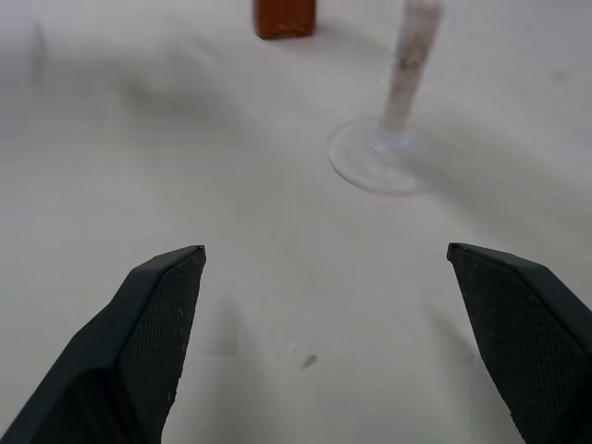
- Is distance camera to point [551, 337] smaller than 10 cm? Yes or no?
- yes
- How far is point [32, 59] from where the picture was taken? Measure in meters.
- roughly 0.286 m
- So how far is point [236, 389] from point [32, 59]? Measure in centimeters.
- roughly 31.2 cm
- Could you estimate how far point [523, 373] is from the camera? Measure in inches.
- roughly 2.8 in
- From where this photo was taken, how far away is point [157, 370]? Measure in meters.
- roughly 0.070 m
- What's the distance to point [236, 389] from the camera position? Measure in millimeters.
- roughly 120 mm
